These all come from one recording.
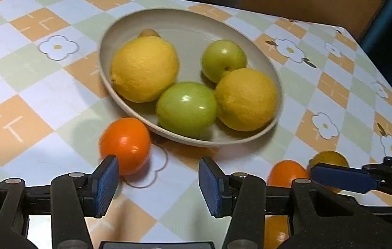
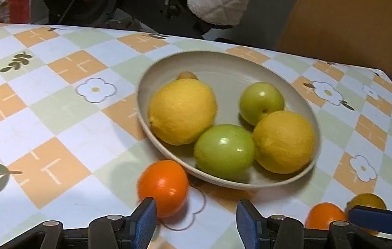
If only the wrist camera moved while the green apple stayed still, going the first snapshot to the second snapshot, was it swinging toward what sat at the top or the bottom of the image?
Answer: the top
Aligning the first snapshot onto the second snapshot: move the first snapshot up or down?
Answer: down
